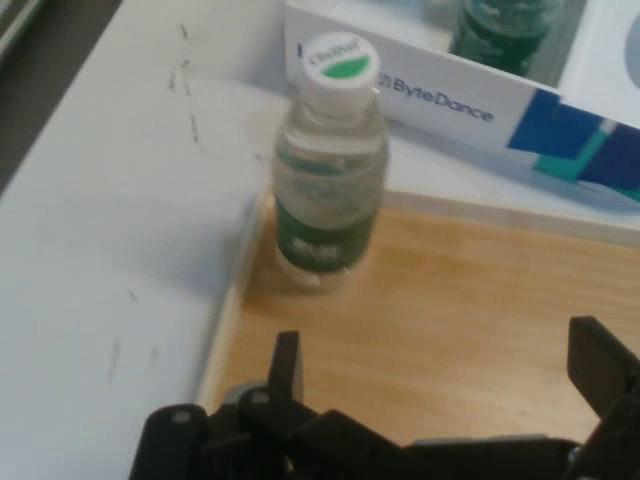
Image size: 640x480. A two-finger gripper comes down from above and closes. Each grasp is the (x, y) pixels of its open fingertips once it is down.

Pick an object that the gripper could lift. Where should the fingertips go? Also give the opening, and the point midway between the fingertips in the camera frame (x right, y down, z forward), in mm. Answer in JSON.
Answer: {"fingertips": [[265, 120], [402, 130]], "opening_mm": 60, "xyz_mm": [6, -50, 266]}

